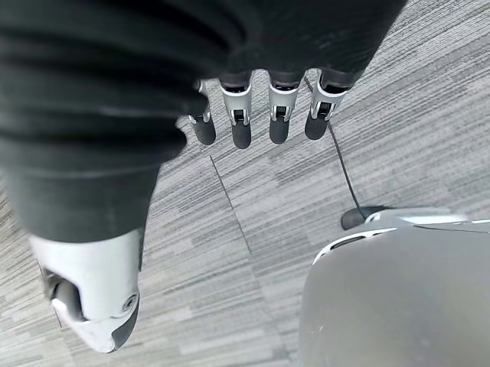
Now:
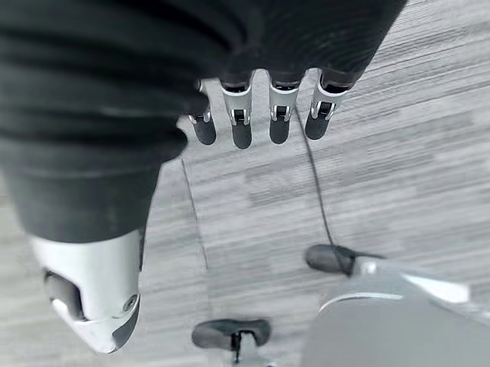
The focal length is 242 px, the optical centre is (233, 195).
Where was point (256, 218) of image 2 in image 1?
[286, 195]
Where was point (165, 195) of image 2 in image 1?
[201, 190]
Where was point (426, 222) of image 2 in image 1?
[471, 164]
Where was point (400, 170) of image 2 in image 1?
[429, 116]
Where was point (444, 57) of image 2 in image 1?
out of view
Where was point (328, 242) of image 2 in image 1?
[361, 205]
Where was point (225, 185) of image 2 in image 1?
[251, 170]
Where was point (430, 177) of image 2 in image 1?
[465, 115]
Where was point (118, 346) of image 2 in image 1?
on the gripper
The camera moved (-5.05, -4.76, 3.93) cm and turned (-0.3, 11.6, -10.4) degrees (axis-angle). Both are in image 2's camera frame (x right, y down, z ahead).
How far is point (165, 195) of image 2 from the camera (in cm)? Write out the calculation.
Same point in image 1: (201, 190)
Lens distortion: small
Corrected for the turn = (201, 190) rotated by (0.3, -11.6, 10.4) degrees = (151, 178)
Disparity in y = 178 - 195 = -17 px
Pixels from centre = 178 - 195 = -17 px
Depth = (focal length * move down - pixels from centre * move ahead) / disparity = (242 * (-4.76) - (-17) * 3.93) / (-17) = (-1151.92 - (-66.81)) / (-17) = -1085.11 / (-17) = 63.8 cm
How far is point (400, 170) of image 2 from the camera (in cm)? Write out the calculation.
Same point in image 1: (429, 116)
Lens distortion: small
Corrected for the turn = (429, 116) rotated by (0.3, -11.6, 10.4) degrees = (368, 153)
Disparity in x = 368 - 400 = -32 px
Pixels from centre = 368 - 233 = 135 px
Depth = (focal length * move right - pixels from centre * move ahead) / disparity = (242 * (-5.05) - 135 * 3.93) / (-32) = (-1222.1 - 530.55) / (-32) = -1752.65 / (-32) = 54.8 cm
